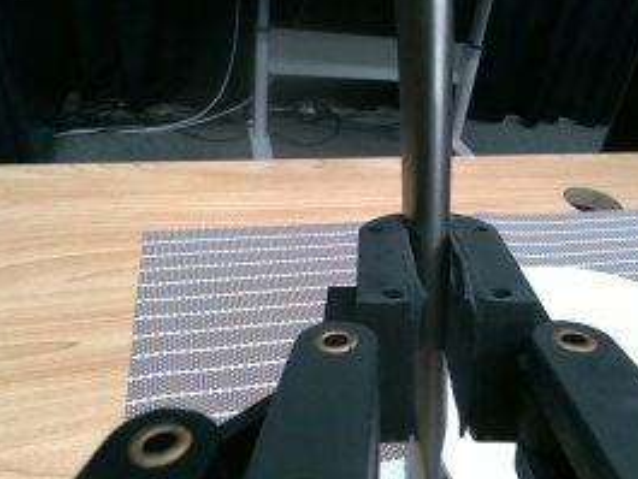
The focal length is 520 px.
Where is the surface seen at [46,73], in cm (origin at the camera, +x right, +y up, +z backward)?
(-75.4, 46.5, -153.0)

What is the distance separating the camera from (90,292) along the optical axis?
11.18 inches

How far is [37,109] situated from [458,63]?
1.319 m

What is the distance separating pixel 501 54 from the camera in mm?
2074

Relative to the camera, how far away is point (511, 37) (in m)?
2.044

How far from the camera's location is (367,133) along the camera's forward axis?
192.8 cm

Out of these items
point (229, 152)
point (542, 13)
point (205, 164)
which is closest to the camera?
point (205, 164)

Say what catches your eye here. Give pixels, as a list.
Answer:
- slim metal utensil [422,87]

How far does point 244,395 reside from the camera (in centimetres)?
23.8

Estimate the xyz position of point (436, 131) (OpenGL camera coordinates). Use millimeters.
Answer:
(21, 19, -89)

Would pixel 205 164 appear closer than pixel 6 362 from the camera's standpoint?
No

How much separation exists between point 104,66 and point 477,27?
49.55 inches

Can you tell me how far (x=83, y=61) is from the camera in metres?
1.795

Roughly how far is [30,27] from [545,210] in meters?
1.398

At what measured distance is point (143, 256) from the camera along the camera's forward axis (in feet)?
1.019

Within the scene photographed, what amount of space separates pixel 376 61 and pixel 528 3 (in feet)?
2.499

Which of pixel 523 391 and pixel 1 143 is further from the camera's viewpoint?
pixel 1 143

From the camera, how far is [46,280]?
28.9cm
